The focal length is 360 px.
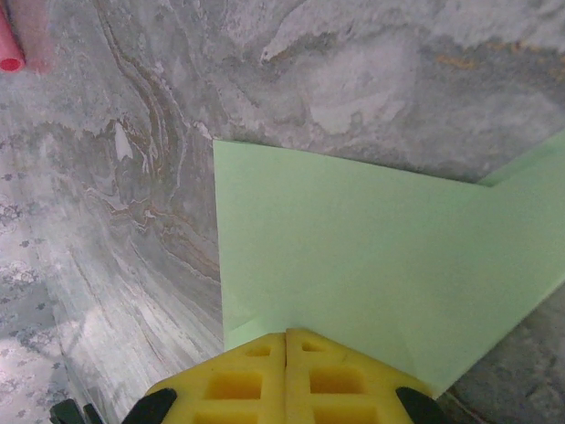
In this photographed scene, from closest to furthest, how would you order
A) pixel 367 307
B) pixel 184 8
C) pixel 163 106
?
pixel 367 307 → pixel 184 8 → pixel 163 106

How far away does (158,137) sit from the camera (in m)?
0.134

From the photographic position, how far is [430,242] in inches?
2.38

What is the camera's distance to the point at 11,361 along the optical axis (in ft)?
1.960

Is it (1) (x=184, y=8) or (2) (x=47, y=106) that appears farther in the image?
(2) (x=47, y=106)

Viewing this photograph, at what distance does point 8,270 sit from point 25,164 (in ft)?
0.807

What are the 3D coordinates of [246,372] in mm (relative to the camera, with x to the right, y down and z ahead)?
(-7, 32, 70)

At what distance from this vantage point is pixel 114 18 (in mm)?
142

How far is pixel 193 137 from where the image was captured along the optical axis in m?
0.114

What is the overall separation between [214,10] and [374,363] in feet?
0.305

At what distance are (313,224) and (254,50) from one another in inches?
1.69

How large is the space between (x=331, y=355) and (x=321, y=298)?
0.013 meters

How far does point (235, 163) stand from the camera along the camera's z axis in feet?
0.324

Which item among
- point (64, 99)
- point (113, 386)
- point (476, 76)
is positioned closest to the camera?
point (476, 76)

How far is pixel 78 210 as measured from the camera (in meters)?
0.272

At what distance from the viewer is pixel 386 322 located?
0.071 metres

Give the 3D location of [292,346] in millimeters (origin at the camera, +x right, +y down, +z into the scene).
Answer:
(2, 30, 80)

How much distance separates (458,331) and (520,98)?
0.038 meters

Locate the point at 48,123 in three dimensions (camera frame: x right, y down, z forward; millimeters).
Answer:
(-191, -72, 289)

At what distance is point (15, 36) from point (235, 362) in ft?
1.208

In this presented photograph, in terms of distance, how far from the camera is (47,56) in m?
0.244

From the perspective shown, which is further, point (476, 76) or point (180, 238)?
point (180, 238)

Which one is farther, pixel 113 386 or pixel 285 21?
pixel 113 386
